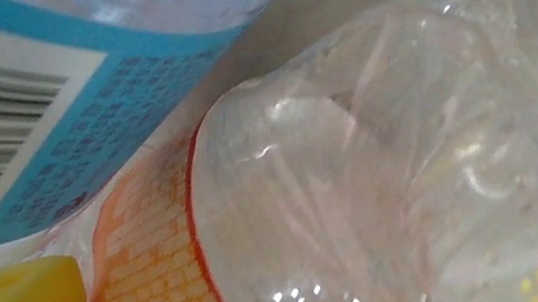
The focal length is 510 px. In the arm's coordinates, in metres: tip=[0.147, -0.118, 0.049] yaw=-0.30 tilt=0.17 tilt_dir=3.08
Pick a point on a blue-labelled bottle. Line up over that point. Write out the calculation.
Blue-labelled bottle: pixel (38, 37)
Where the gripper would land: (306, 282)
Error right in the image ≈ -0.020 m
Error up in the image ≈ 0.058 m
Image right, in the arm's axes = (cos(yaw), sin(yaw)) = (cos(-0.30), sin(-0.30)) = (0.955, -0.296)
Image up, in the arm's axes = (-sin(yaw), cos(yaw)) = (0.296, 0.955)
Move = error right * image right + error up * image up = -0.020 * (0.955, -0.296) + 0.058 * (0.296, 0.955) = (-0.002, 0.061) m
Target = tip + move = (0.147, -0.118) + (-0.002, 0.061) = (0.145, -0.057) m
Distance to move = sqrt((-0.002)^2 + 0.061^2) = 0.061 m
Lined up before moving (within 0.02 m)? 0.061 >= 0.02, so no
